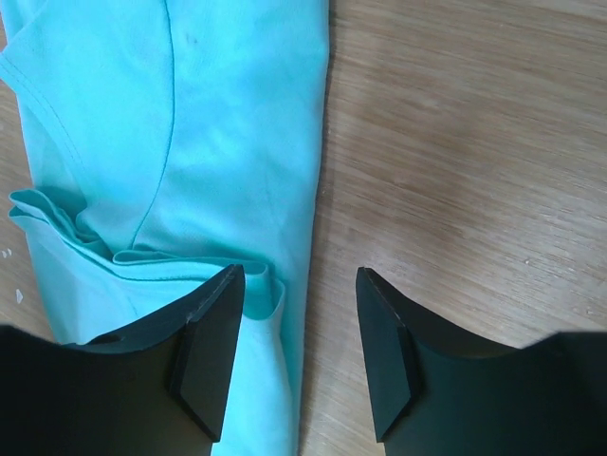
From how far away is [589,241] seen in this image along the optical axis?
146mm

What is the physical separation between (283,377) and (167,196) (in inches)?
4.84

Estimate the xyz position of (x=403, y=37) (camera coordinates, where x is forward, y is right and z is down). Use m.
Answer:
(0.152, 0.041, -0.078)

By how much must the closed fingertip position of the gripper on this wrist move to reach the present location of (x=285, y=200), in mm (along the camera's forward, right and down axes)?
(35, -7, -31)

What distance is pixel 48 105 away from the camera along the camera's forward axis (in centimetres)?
24.3

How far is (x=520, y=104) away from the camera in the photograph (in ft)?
0.466

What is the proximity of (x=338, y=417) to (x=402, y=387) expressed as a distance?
0.168m

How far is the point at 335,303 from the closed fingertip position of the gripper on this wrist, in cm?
6.1

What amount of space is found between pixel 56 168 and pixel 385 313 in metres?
0.261

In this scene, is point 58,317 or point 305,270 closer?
point 305,270

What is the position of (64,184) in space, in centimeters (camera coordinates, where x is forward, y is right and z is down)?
(25.8, -16.9, -3.0)

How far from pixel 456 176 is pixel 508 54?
0.049 meters

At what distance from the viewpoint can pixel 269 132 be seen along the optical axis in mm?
179

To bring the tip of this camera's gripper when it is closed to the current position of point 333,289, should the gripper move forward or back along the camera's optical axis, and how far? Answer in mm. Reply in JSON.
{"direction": "forward", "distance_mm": 51}

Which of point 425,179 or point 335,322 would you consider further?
point 335,322

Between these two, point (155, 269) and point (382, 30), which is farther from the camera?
point (155, 269)

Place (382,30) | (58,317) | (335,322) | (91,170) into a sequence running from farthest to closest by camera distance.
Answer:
(58,317), (91,170), (335,322), (382,30)

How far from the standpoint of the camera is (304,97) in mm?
168

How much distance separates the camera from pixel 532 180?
14.8cm

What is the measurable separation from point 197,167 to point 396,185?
107mm

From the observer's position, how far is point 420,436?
72 millimetres

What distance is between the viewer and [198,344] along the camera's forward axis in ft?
0.282

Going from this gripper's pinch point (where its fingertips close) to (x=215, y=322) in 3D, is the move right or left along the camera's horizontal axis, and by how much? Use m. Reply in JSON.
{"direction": "left", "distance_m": 0.021}

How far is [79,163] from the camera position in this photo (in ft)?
0.807

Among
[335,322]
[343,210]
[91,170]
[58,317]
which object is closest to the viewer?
[343,210]

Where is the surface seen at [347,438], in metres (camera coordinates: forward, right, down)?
(0.226, 0.026, 0.129)

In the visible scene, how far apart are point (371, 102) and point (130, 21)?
0.141 m
